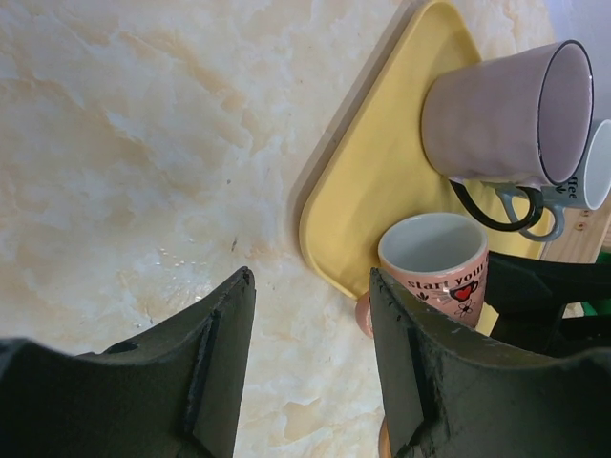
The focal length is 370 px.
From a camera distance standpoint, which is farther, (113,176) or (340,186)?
(340,186)

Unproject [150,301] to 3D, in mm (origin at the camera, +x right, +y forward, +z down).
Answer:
(-77, 179, 34)

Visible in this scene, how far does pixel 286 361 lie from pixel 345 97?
0.171 m

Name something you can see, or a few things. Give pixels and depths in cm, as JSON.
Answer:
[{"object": "tray", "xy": [368, 181], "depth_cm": 25.5}, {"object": "grey-blue cup", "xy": [584, 172], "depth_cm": 26.4}]

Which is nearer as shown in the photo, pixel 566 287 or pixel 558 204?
pixel 566 287

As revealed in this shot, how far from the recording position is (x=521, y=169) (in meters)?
0.224

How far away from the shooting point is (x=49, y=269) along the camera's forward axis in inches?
6.00

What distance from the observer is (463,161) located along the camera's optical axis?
254 mm

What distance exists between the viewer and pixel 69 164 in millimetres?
152

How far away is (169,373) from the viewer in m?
0.063

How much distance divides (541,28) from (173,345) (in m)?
0.470

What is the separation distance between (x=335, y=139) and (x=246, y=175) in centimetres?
6.7

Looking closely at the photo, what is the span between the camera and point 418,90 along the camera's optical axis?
273mm

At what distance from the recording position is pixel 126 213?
0.549ft

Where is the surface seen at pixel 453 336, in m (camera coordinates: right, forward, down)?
(0.031, 0.081, 0.023)

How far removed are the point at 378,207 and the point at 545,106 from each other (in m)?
0.131

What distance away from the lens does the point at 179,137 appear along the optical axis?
0.177 metres

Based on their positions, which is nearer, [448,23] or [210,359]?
[210,359]
